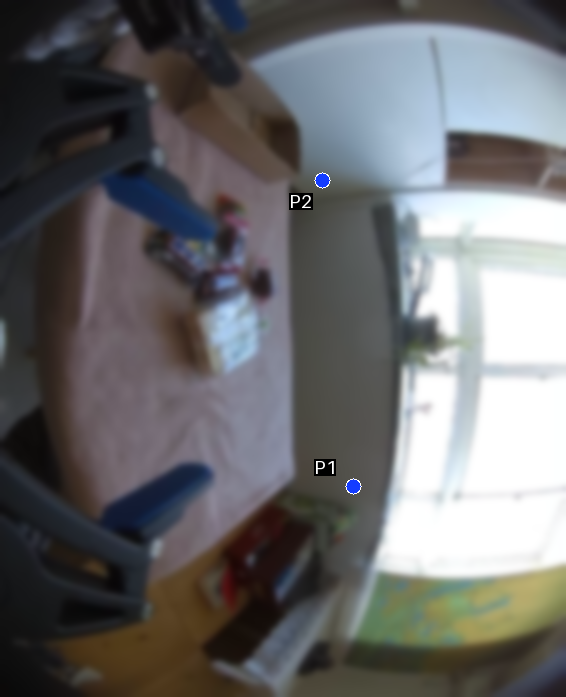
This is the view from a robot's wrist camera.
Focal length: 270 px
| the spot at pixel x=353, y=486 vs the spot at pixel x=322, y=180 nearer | spot at pixel x=322, y=180 |
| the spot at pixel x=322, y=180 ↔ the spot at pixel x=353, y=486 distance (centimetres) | 109.9 |
